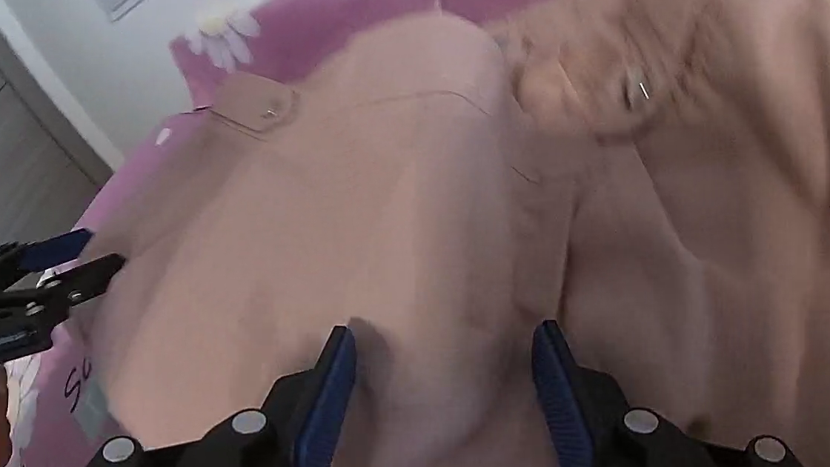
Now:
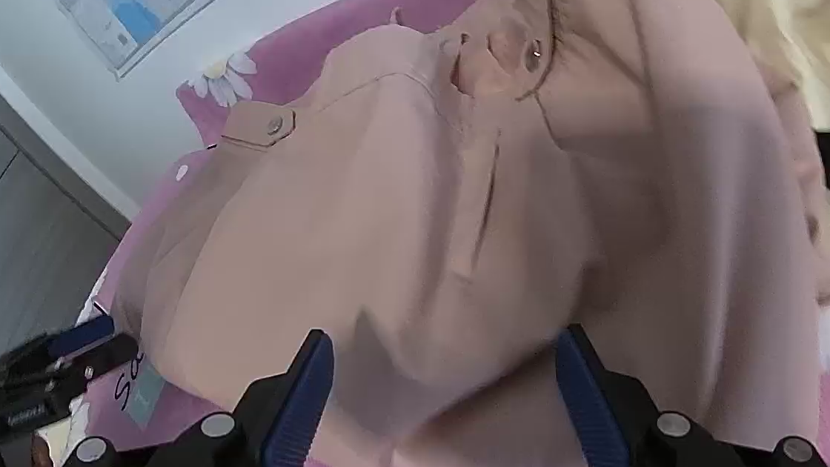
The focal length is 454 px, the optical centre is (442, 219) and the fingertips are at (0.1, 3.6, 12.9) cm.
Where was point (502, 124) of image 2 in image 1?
[575, 162]
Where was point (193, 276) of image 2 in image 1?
[161, 285]
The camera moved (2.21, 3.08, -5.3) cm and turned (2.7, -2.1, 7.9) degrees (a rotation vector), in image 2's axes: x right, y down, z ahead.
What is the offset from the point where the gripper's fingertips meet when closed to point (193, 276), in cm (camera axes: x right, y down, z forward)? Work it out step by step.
Same point in image 1: (161, 285)
Lens distortion: too large to triangulate
Depth ≈ 21.2 cm
Right of the camera ≈ -13.2 cm
Down from the camera ≈ 3.0 cm
From the fingertips = (right, down, depth) − fingertips = (-13.2, 3.0, 21.2) − (0.1, 3.6, 12.9) = (-13.3, -0.6, 8.3) cm
Would the fingertips close on that exact spot? no
